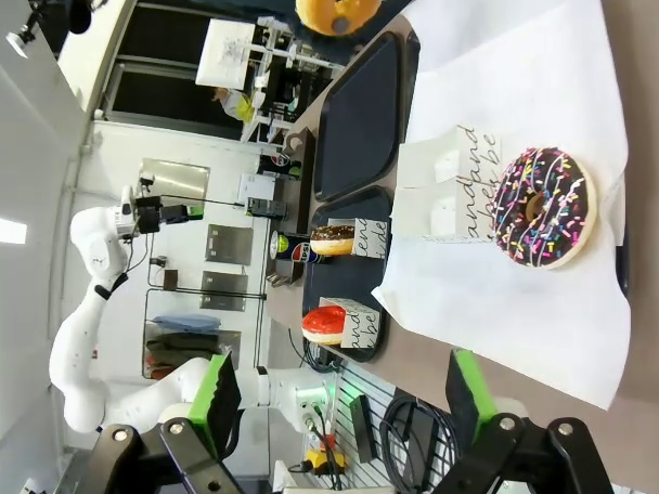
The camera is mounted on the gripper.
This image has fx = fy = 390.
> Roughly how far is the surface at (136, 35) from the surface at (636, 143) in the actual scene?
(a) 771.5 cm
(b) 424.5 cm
(b) 424.5 cm
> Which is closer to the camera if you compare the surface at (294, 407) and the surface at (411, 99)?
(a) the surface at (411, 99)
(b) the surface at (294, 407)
(a) the surface at (411, 99)
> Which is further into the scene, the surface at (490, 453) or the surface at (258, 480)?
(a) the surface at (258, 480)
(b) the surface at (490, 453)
(a) the surface at (258, 480)
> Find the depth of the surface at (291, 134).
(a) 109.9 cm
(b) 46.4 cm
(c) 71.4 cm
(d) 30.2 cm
(a) 109.9 cm
